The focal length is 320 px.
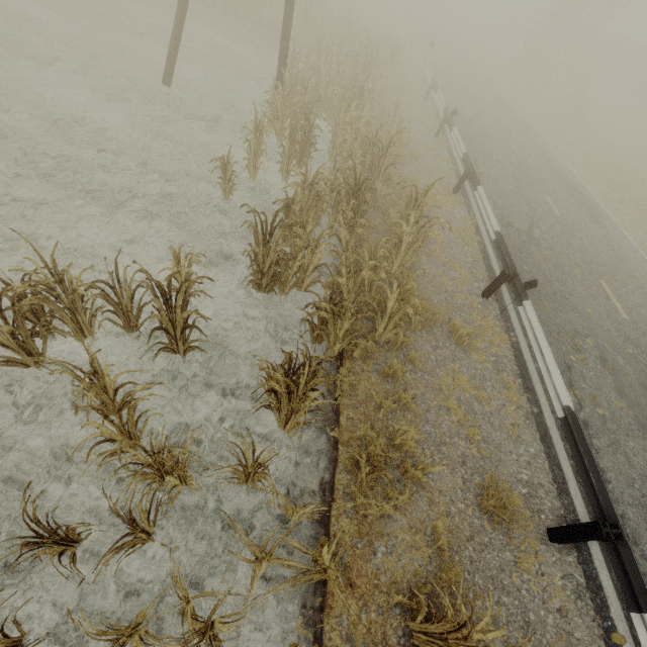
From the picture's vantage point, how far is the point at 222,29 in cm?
1655

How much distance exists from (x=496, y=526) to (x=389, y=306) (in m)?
3.51

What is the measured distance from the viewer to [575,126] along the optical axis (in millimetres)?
22719

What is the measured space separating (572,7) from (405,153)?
27649 millimetres

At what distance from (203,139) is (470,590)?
38.8ft

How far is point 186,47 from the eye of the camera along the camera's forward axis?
13844 mm

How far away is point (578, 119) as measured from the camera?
25188 mm

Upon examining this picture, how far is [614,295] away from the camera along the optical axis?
923 centimetres

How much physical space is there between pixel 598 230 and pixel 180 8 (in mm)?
15716

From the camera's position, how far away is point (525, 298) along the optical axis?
6.91m

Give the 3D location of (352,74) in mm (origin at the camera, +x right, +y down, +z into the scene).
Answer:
(1097, -9484, 12312)

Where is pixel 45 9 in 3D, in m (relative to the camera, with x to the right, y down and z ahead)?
(-10.54, -11.92, 12.29)

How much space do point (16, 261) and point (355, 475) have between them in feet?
22.0

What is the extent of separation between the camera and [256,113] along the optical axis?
7566 millimetres

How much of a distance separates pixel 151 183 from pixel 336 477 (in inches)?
305

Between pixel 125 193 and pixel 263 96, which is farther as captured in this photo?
pixel 263 96

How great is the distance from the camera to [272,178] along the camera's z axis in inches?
366

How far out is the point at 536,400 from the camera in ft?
20.2

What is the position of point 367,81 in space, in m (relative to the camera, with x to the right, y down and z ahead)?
(1.69, -9.30, 12.43)

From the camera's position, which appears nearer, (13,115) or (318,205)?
(318,205)

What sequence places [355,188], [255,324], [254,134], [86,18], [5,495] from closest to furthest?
[5,495], [255,324], [355,188], [254,134], [86,18]

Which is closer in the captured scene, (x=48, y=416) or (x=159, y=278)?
(x=48, y=416)

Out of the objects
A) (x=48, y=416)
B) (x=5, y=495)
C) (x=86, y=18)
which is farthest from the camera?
(x=86, y=18)
